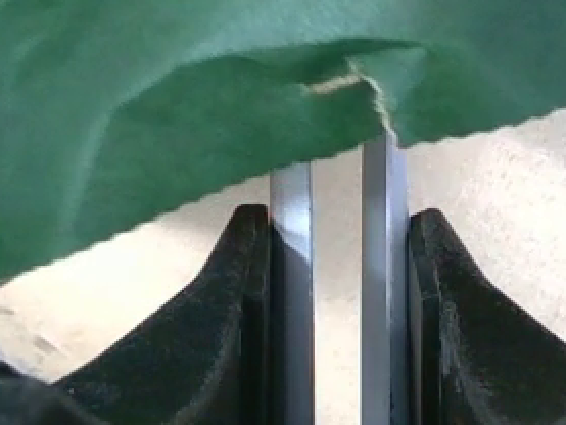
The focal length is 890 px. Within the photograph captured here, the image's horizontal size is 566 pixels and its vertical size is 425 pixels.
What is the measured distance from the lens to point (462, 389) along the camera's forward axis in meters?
0.08

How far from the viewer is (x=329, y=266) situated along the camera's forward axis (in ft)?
0.85

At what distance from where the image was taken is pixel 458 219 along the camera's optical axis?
0.27 m

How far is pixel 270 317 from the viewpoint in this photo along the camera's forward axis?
115 mm

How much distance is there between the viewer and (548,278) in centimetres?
27.0

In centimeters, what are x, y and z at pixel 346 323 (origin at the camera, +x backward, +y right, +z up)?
(-26.4, 1.9, -3.2)

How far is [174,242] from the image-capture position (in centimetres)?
31.3

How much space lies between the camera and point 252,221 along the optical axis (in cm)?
13.5

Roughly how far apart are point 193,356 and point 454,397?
0.083ft

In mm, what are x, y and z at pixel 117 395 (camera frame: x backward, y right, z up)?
(-76, -13, -15)

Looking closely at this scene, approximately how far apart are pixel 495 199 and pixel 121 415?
0.690 ft

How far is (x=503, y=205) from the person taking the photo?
10.46 inches

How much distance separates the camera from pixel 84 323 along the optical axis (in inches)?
13.44

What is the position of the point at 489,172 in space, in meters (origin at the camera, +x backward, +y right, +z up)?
(-0.263, 0.063, 0.012)
